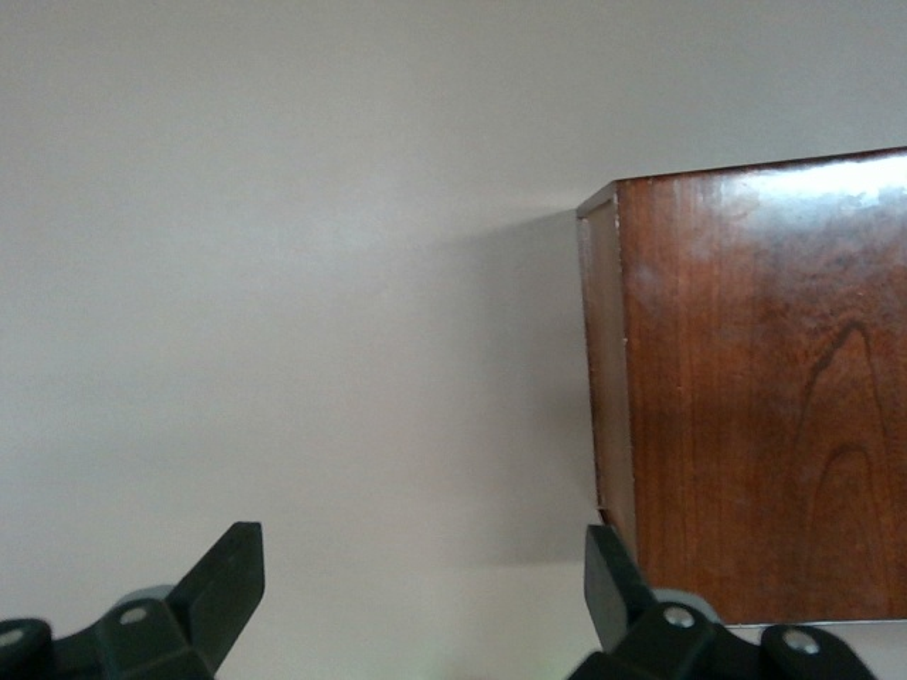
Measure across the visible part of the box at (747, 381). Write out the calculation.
True size ≈ 33.4 cm
Opposite edges: (741, 167), (755, 621)
Apparent size = √((755 − 741)² + (621 − 167)²) = 454 px
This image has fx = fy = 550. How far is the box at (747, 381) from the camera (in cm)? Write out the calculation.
Depth = focal length × true size ÷ apparent size = 550 × 33.4 ÷ 454 = 40.5 cm
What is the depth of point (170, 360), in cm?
64.4
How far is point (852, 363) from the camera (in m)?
0.380
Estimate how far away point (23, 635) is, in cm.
10.0
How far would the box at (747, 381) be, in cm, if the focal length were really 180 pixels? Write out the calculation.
Depth = focal length × true size ÷ apparent size = 180 × 33.4 ÷ 454 = 13.2 cm
